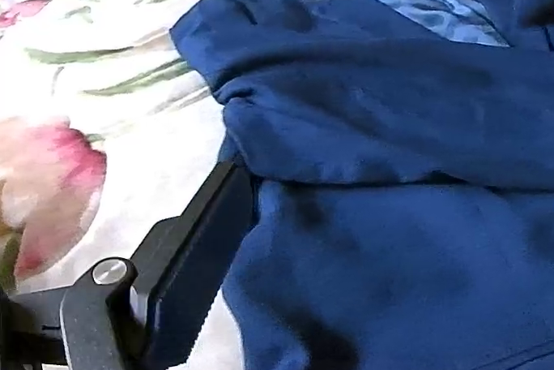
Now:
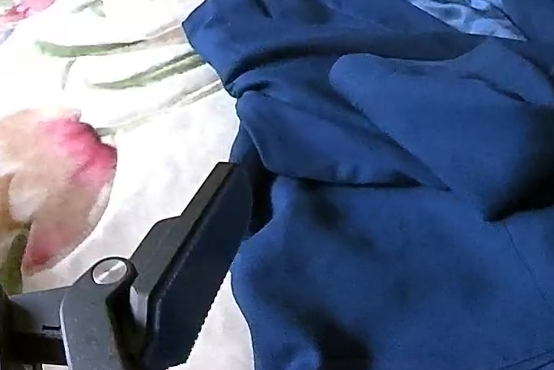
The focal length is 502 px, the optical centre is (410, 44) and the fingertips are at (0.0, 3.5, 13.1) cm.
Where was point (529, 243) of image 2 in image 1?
[509, 244]
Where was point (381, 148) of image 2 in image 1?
[365, 150]
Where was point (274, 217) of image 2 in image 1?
[262, 219]
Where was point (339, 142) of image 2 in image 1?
[323, 145]
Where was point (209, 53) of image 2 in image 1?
[195, 60]
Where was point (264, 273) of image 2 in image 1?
[252, 275]
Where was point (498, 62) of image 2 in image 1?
[482, 69]
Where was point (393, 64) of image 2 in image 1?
[376, 70]
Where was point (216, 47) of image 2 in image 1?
[202, 54]
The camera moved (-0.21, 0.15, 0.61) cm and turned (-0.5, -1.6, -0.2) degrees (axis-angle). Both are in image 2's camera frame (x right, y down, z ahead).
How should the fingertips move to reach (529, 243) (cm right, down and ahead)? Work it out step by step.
In image 1: (509, 244)
Lens distortion: too large to triangulate
Depth ≈ 21.0 cm
Right of the camera ≈ 5.4 cm
Down from the camera ≈ 9.0 cm
From the fingertips = (right, down, depth) - fingertips = (5.4, 9.0, 21.0) - (0.0, 3.5, 13.1) = (5.4, 5.5, 7.9) cm
Would the fingertips close on that exact spot? no
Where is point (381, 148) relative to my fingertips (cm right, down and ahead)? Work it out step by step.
In image 1: (365, 150)
Lens distortion: small
Without the rotation = (365, 150) rotated by (0.5, 1.6, 0.2) degrees = (379, 145)
Parallax in y = 145 - 148 = -3 px, too small to triangulate
Depth ≈ 25.3 cm
Right of the camera = (x - centre x) * depth / focal length = (381 - 410) * 25.3 / 502 = -1.5 cm
Down from the camera = (y - centre y) * depth / focal length = (148 - 44) * 25.3 / 502 = 5.2 cm
From the fingertips = (right, down, depth) - fingertips = (-1.5, 5.2, 25.3) - (0.0, 3.5, 13.1) = (-1.5, 1.7, 12.2) cm
Would the fingertips close on that exact spot? no
